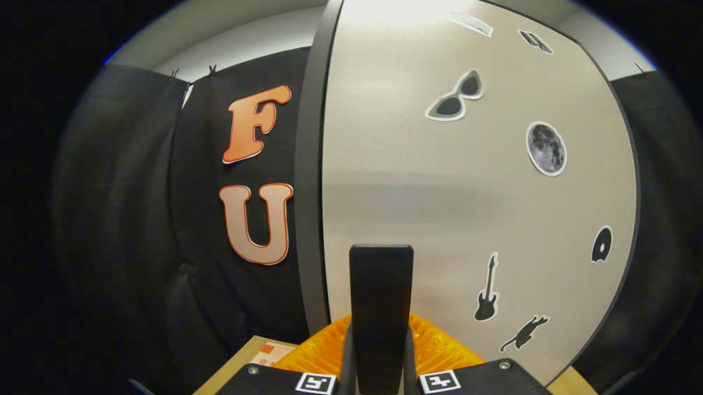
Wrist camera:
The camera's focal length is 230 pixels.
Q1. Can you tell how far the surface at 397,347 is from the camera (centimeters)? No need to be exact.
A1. It's about 9 cm away.

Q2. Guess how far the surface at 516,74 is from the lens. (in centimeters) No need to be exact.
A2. 12 cm or so.

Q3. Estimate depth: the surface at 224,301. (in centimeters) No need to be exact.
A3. The surface at 224,301 sits about 72 cm away.

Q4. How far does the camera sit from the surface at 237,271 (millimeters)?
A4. I'd say 718 mm.

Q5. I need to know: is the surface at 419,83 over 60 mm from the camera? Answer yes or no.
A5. Yes

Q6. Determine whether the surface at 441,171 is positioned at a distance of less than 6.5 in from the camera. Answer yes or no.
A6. Yes

